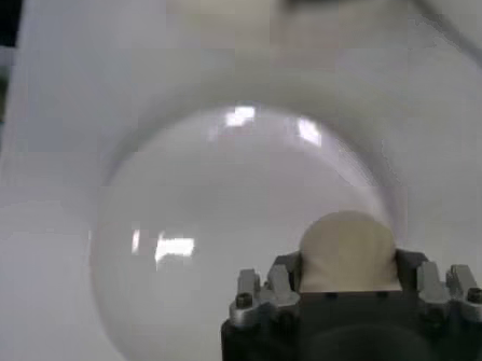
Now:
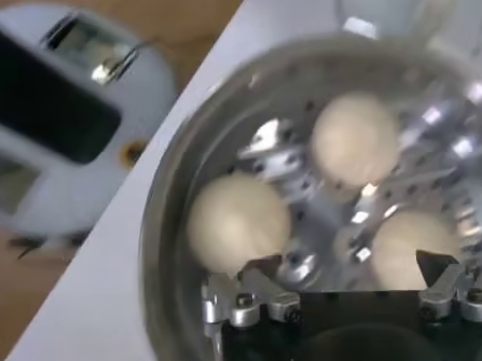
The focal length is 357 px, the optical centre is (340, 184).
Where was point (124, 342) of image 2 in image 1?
[112, 80]
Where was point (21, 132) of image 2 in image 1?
out of view
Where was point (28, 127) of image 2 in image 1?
out of view
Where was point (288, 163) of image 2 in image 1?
out of view
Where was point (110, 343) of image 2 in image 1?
[98, 84]
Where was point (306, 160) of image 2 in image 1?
out of view
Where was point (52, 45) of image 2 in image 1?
out of view
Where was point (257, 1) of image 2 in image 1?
out of view
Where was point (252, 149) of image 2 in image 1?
out of view
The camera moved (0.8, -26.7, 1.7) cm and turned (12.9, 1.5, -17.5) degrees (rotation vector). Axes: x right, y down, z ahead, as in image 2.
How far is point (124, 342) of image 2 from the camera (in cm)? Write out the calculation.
Same point in image 1: (112, 80)
Lens distortion: small
Corrected for the turn = (112, 80) rotated by (-12.9, -1.5, 17.5) degrees = (141, 100)
Shift in y = 100 − 342 = -242 px
Pixels from centre = 100 − 184 = -84 px
Depth = (focal length × move down − pixels from centre × move ahead) ÷ shift = (357 × (-26.7) − (-84) × 1.7) ÷ (-242) = (-9531.9 − (-142.8)) ÷ (-242) = -9389.1 ÷ (-242) = 38.8 cm
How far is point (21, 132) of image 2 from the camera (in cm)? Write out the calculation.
Same point in image 1: out of view, so can't triangulate
Depth ≈ 75.5 cm
